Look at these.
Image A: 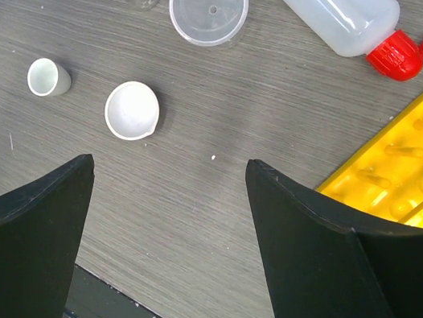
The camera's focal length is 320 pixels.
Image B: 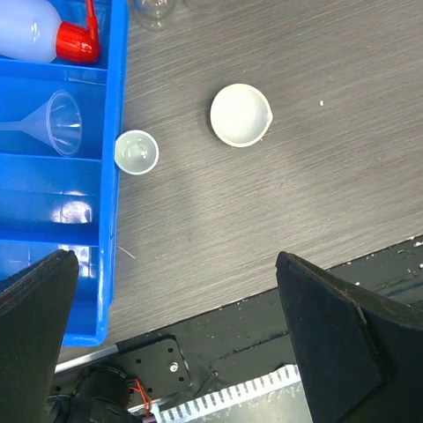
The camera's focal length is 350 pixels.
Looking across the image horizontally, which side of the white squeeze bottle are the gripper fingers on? Right
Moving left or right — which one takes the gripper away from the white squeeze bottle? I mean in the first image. Left
